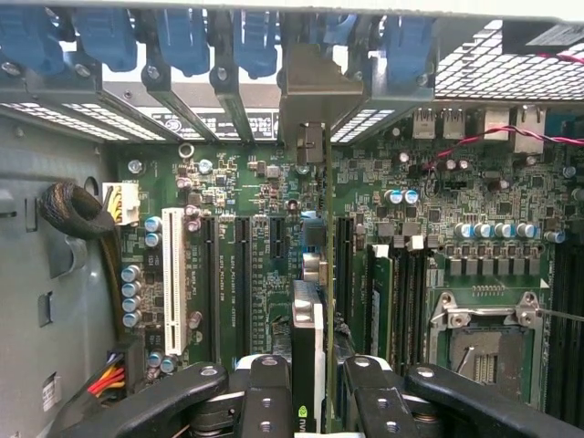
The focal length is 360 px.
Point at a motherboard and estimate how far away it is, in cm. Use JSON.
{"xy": [443, 264], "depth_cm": 22.8}
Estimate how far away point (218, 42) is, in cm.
10.3
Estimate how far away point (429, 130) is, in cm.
20.5
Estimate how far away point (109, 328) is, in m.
0.22
